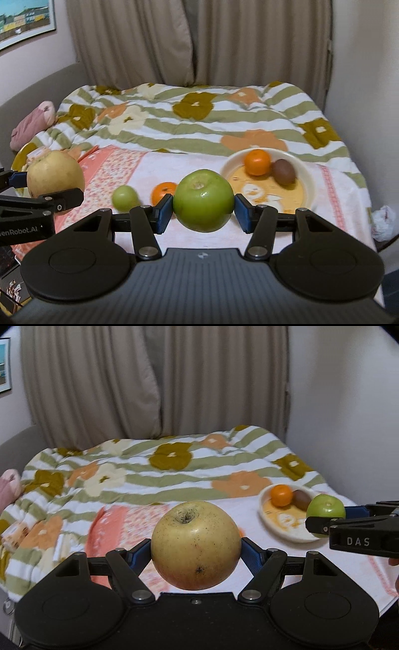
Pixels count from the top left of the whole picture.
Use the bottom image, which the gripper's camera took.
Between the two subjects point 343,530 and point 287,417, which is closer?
point 343,530

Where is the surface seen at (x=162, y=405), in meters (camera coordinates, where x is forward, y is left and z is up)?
(1.185, 0.246, 0.666)

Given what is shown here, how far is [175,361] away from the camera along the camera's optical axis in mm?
1038

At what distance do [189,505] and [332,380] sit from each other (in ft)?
4.019

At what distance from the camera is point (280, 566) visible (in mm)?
81

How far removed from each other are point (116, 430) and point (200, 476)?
0.836 meters

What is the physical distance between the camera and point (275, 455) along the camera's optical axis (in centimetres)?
104.6

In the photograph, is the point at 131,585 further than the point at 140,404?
No

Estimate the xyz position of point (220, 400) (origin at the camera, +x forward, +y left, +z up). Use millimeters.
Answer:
(1270, -178, 757)

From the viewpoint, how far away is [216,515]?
0.418 ft

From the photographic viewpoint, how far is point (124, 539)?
38.2 cm

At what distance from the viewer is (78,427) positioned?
1245 mm

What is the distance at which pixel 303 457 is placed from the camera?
4.091ft

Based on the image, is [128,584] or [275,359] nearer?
[128,584]

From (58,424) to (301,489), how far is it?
172.1 centimetres

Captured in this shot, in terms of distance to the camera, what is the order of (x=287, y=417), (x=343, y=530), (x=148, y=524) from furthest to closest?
(x=287, y=417), (x=148, y=524), (x=343, y=530)

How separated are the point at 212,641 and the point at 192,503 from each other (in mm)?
105

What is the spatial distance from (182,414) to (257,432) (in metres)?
0.568

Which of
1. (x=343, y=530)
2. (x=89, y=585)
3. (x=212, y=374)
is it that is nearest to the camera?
(x=89, y=585)

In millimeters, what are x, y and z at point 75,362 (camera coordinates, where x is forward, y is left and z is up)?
(861, 894, 1007)

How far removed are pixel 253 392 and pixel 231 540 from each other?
4.877 ft

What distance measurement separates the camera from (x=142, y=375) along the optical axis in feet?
3.130

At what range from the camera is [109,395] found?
43.86 inches
